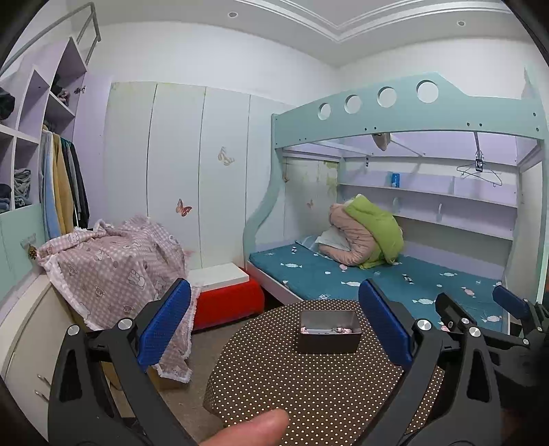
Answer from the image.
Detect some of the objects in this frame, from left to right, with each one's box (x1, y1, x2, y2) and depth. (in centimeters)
1. white flat box: [187, 263, 249, 292]; 144.2 cm
2. red storage ottoman: [193, 278, 265, 330]; 134.6 cm
3. dark rectangular box: [297, 310, 362, 354]; 40.1 cm
4. pink quilt: [319, 203, 376, 266]; 148.9 cm
5. green quilt: [344, 194, 404, 269]; 150.7 cm

